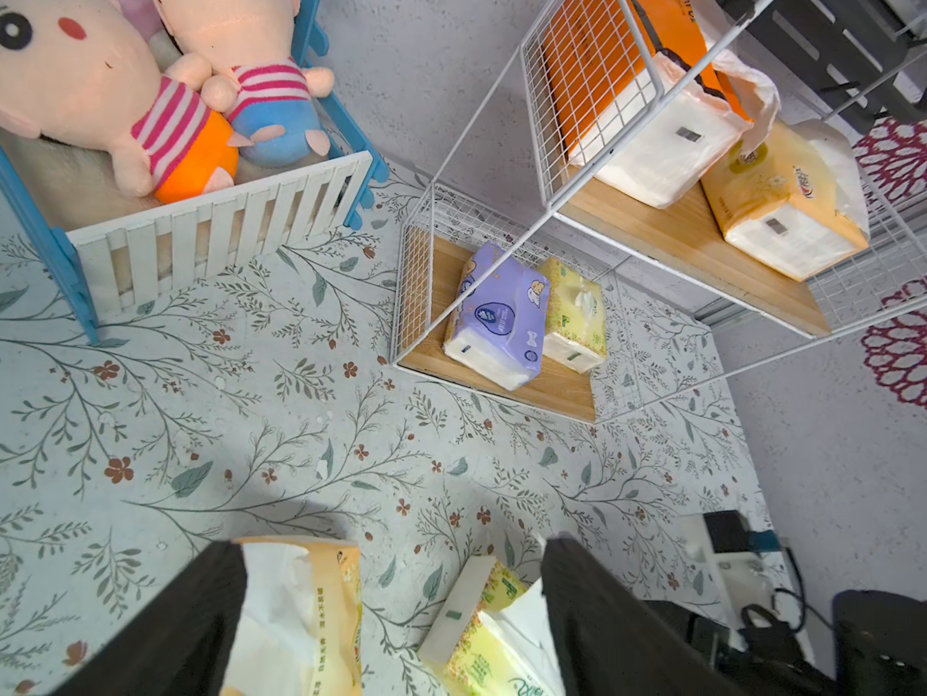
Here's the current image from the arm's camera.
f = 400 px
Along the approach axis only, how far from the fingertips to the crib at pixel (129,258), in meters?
That'd be 0.228 m.
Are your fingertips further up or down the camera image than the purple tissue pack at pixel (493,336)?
In the camera image, the fingertips appear further down.
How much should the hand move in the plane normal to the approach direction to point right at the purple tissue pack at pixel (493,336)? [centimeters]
The alignment correction needed for the purple tissue pack at pixel (493,336) in the end effector's frame is 9.6 cm right and 11.1 cm down.
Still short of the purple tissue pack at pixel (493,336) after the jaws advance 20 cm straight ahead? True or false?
true
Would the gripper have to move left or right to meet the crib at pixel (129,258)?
For the crib at pixel (129,258), it's left.
